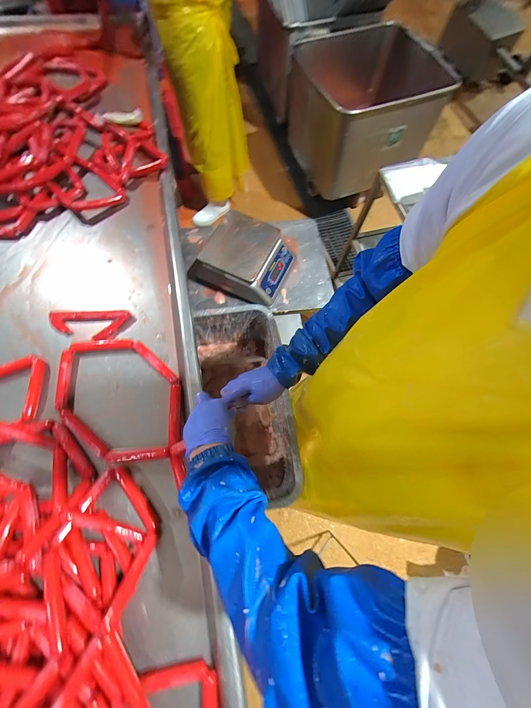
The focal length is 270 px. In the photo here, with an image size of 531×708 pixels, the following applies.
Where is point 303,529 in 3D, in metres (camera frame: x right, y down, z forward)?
(0.176, 0.803, 1.239)

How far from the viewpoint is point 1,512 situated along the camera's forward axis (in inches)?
19.55

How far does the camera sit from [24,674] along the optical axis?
15.93 inches

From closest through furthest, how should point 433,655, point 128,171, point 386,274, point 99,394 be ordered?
point 433,655, point 386,274, point 99,394, point 128,171

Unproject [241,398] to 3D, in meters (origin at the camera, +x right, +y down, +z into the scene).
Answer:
(-0.048, 0.089, 0.538)

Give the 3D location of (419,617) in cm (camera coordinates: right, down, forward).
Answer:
(10.2, 17.4, 17.9)

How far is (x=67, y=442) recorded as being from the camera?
56.5 cm

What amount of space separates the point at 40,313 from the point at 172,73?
3.858 feet

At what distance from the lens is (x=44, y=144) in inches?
31.37

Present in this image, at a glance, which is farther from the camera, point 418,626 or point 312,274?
point 312,274

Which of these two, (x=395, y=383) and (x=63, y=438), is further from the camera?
(x=63, y=438)

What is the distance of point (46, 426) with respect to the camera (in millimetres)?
568

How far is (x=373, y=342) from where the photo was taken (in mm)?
296

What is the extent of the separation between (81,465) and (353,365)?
578mm

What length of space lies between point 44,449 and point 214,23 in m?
1.535

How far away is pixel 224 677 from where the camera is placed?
44.6cm

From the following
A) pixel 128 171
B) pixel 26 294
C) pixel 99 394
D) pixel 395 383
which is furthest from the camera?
pixel 128 171

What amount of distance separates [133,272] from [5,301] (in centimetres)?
32.5

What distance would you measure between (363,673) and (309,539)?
1.224m

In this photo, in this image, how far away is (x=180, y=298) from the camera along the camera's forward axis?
69.0 centimetres

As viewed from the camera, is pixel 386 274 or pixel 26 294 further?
pixel 26 294

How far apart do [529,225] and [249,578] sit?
36.8 centimetres

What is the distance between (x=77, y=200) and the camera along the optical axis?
0.785 meters
